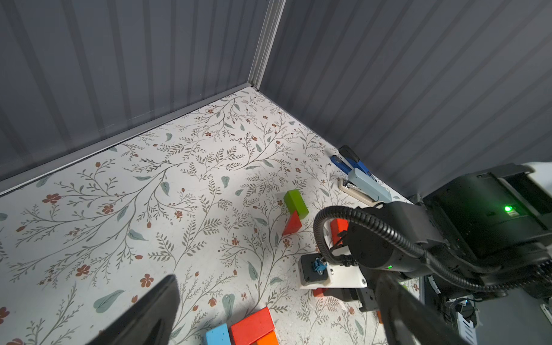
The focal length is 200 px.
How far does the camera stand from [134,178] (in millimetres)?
381

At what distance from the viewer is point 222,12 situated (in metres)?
0.496

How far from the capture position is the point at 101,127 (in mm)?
412

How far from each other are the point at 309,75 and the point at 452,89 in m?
0.405

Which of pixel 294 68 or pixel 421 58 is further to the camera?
pixel 294 68

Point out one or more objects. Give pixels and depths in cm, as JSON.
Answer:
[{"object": "blue stapler", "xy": [363, 182], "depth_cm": 54.6}]

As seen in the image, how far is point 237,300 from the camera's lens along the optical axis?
324 millimetres

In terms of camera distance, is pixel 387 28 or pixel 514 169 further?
pixel 387 28

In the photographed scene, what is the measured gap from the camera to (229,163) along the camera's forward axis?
0.488 m

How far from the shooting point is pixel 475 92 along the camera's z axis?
51.9 centimetres

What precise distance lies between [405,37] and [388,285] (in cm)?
65.9

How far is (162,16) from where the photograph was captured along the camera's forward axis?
1.253 feet

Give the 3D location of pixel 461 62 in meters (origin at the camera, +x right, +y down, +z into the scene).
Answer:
(0.467, -0.261, 0.505)

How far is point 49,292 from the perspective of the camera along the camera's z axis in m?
0.255

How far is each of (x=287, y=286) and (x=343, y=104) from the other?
0.566 meters

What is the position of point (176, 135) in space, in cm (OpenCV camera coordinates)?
(-23.7, -8.1, 48.1)

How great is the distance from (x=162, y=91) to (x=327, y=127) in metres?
0.544

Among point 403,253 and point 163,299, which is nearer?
point 163,299
